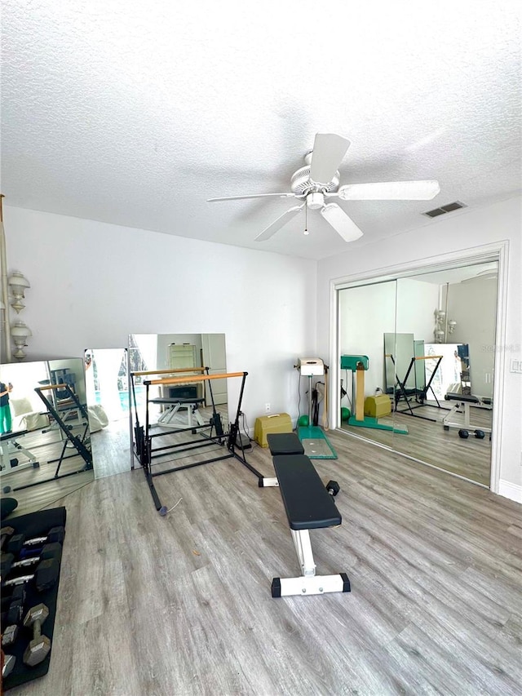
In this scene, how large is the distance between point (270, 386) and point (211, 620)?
277 centimetres

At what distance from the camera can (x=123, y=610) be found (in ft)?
4.59

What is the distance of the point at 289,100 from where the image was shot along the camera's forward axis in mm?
1294

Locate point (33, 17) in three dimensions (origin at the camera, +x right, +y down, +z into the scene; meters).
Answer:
(-0.84, -1.22, 0.95)

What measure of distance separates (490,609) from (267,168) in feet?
9.72

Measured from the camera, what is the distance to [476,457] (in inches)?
108

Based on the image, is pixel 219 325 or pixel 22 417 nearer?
pixel 22 417

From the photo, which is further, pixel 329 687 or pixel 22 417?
pixel 22 417

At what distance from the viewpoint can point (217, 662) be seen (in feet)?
3.86

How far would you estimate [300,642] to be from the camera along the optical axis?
1.26 m

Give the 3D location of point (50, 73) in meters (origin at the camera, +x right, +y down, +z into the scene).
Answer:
(-0.95, -1.24, 1.17)

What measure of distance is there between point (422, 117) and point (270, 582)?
2.80 m

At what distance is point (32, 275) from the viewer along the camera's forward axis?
2.45m

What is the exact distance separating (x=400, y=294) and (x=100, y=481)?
4.13 m

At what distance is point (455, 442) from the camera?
3021 millimetres

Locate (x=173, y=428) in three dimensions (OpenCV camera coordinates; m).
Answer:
(-1.10, 1.01, 3.23)

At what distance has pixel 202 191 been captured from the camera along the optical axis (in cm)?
212

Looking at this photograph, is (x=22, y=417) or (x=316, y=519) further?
(x=22, y=417)

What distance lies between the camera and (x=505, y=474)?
237 cm

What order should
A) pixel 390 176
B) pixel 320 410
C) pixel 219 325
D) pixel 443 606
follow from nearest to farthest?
1. pixel 443 606
2. pixel 390 176
3. pixel 219 325
4. pixel 320 410

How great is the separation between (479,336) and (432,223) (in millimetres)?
1293

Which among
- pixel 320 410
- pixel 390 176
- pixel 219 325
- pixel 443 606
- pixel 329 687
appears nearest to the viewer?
pixel 329 687

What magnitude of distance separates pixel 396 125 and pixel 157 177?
160 cm
